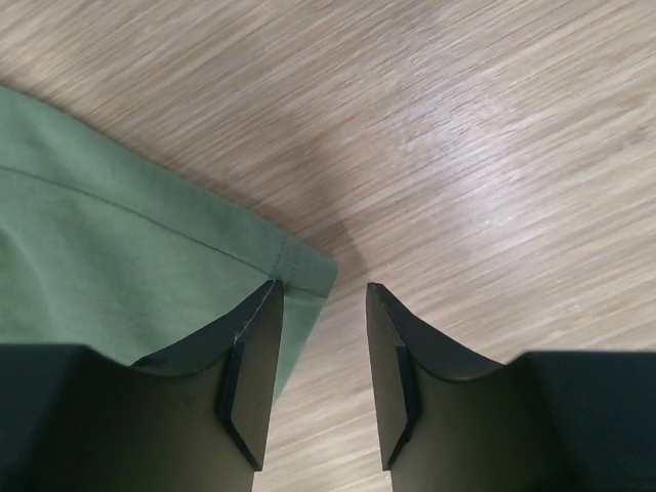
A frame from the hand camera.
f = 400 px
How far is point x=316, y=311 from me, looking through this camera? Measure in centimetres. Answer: It's roughly 16 centimetres from the lens.
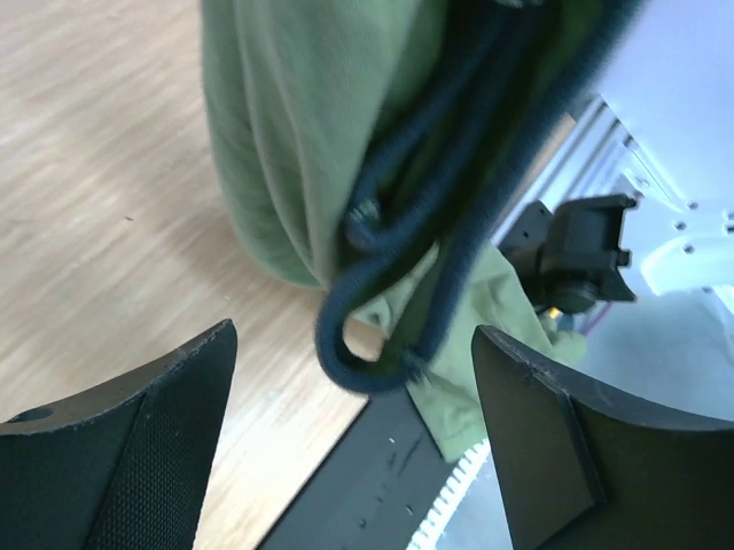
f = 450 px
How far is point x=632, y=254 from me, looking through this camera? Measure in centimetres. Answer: It's roughly 33 centimetres from the lens.
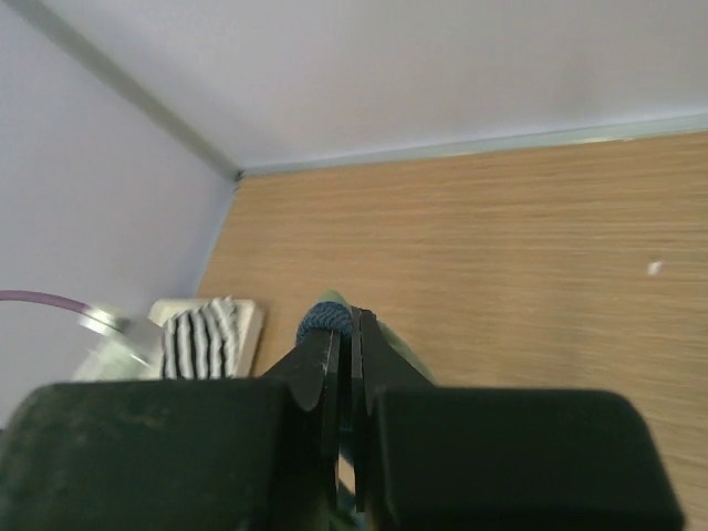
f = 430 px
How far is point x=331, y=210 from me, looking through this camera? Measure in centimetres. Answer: It's roughly 82 centimetres from the lens.
